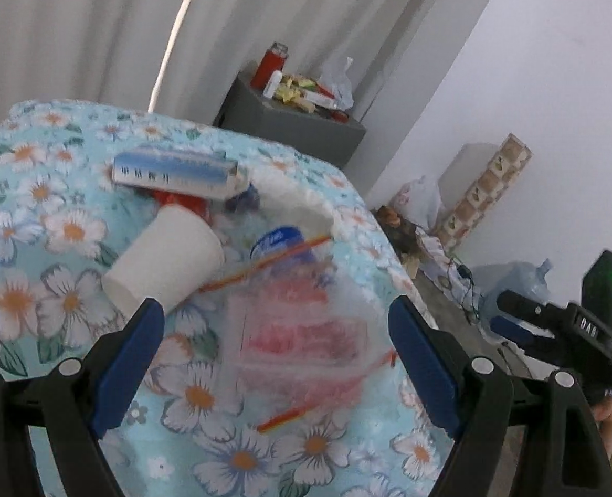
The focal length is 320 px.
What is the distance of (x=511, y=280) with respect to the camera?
134.8cm

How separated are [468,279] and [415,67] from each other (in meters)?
1.048

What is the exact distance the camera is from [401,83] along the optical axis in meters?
1.302

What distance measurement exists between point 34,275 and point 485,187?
1.680 metres

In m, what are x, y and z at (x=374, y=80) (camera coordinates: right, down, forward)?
(0.353, -0.813, 1.414)

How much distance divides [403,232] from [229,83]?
97.2cm

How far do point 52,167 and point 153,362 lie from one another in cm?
25.0

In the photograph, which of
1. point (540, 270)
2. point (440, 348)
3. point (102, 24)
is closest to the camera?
point (440, 348)

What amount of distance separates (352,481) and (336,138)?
1219 millimetres

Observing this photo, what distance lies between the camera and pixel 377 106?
4.666 ft

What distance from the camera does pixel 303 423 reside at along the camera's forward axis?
239 mm

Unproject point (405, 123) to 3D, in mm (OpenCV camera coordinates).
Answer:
(455, -547, 1325)

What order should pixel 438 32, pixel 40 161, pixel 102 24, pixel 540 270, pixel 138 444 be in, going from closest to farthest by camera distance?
pixel 138 444 → pixel 40 161 → pixel 102 24 → pixel 438 32 → pixel 540 270

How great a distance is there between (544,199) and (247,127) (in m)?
1.478

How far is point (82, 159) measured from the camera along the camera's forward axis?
1.003ft

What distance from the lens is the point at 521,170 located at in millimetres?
1313

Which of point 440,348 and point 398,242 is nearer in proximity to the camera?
point 440,348

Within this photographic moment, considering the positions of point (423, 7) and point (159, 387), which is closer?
point (159, 387)

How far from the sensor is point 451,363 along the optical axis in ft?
0.266

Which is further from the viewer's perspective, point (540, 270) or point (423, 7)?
point (540, 270)

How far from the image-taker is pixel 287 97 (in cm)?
107.5

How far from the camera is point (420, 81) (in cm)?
123.3

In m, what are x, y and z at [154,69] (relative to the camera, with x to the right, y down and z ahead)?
(-0.497, -0.587, 0.865)
